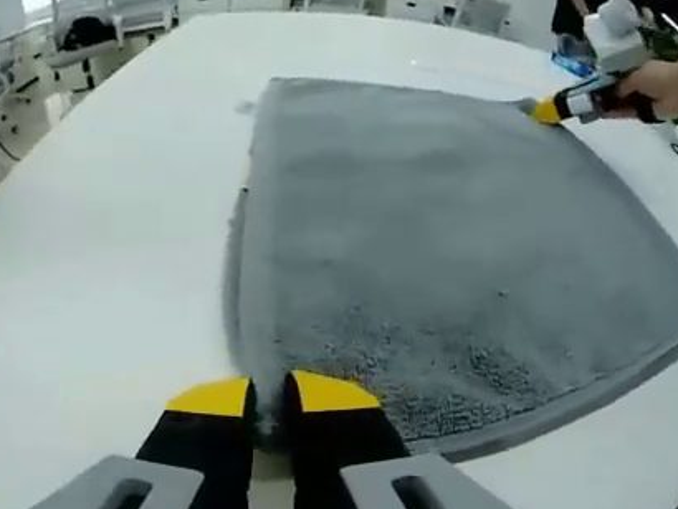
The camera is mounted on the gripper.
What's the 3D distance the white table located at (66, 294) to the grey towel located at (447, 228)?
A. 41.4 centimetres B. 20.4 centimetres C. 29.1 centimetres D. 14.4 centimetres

B. 20.4 centimetres

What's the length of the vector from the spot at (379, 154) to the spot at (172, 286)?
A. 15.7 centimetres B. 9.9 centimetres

A. 15.7 centimetres

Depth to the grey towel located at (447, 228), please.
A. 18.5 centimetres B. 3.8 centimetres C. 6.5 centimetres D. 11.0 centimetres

A. 18.5 centimetres

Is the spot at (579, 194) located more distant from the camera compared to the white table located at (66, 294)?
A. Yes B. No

A. Yes

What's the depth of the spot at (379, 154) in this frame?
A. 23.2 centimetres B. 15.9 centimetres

A. 23.2 centimetres

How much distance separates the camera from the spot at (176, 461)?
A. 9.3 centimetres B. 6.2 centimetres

B. 6.2 centimetres

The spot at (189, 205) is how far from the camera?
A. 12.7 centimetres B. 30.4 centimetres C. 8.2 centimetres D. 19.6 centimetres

D. 19.6 centimetres

